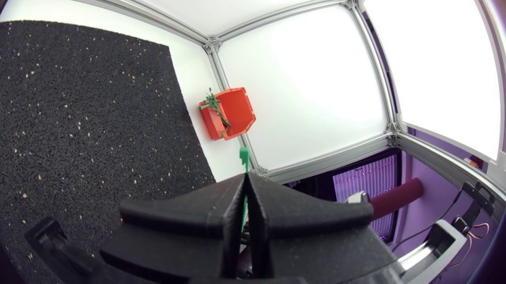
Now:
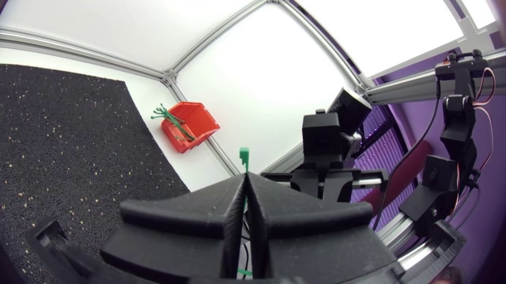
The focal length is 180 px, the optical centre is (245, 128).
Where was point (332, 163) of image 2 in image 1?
hidden
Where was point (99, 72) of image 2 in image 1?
[140, 31]
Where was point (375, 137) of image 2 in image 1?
[378, 157]
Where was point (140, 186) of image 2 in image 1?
[178, 189]
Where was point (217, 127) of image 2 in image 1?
[253, 118]
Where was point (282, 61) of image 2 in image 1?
[334, 71]
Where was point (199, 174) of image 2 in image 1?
[225, 164]
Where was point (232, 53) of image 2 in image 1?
[287, 42]
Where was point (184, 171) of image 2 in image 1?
[214, 162]
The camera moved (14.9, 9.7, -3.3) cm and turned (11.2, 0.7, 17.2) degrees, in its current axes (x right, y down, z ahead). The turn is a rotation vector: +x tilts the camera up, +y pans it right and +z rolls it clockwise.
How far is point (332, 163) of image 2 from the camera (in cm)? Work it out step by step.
Match in image 1: hidden, so can't triangulate
Depth ≈ 18.7 cm
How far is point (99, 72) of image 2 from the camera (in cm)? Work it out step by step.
Match in image 1: (140, 31)
Lens distortion: too large to triangulate
Depth ≈ 43.0 cm
